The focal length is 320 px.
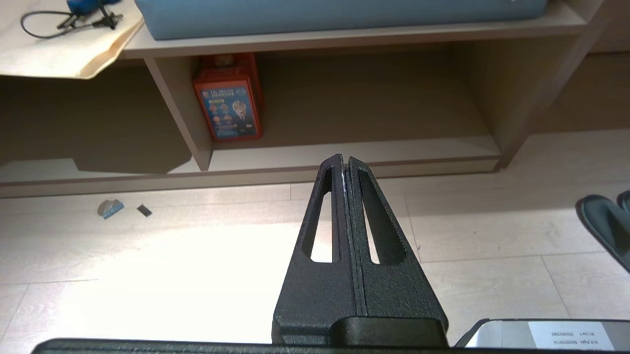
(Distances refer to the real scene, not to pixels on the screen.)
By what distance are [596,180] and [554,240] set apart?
256mm

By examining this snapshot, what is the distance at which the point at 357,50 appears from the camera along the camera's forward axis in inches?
43.57

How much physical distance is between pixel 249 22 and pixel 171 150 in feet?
1.553

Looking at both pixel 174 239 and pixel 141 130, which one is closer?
pixel 174 239

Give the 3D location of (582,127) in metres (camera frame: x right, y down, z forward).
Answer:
(0.827, -0.160, 0.985)

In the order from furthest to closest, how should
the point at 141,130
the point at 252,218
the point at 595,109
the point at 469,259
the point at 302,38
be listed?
1. the point at 595,109
2. the point at 141,130
3. the point at 252,218
4. the point at 469,259
5. the point at 302,38

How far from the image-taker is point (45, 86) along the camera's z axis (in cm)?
106.6

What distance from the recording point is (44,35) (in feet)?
1.924

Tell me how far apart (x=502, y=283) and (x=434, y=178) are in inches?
12.25

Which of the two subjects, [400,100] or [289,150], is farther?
[400,100]

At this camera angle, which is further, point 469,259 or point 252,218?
point 252,218

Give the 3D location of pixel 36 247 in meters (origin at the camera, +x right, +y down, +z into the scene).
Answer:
(-0.712, 0.174, 0.809)

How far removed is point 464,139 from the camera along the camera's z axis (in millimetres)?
878

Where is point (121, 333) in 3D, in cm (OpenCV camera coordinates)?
(-40.9, 32.6, 66.7)

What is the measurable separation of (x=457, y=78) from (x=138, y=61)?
1.076 metres

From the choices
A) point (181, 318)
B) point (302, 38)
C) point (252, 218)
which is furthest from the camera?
point (252, 218)

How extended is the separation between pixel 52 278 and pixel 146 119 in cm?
48.0

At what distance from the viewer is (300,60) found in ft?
3.653

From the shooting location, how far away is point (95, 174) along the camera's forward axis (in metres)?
0.850

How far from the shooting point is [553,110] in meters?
1.029

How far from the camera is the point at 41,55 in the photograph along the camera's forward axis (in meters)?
0.556

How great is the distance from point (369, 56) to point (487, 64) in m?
0.385

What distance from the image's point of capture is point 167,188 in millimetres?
887
